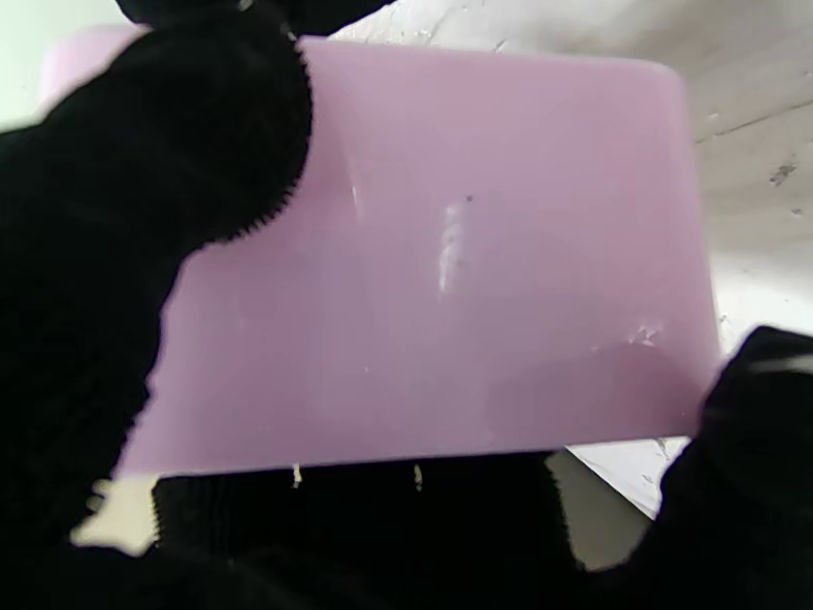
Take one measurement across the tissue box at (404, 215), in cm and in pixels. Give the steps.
Physical size ≈ 7.0 cm
Endpoints: (392, 45), (422, 457)
Apparent size = sqrt((422 - 392)^2 + (457 - 45)^2) = 413 px
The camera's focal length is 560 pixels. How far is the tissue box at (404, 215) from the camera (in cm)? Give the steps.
Distance from the camera = focal length * physical size / apparent size = 560 * 7.0 / 413 = 9.5 cm
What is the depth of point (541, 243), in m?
0.098
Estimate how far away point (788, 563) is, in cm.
7.5
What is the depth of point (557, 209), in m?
0.099
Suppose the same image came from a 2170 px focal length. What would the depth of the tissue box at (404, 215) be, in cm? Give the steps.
Distance from the camera = focal length * physical size / apparent size = 2170 * 7.0 / 413 = 36.8 cm
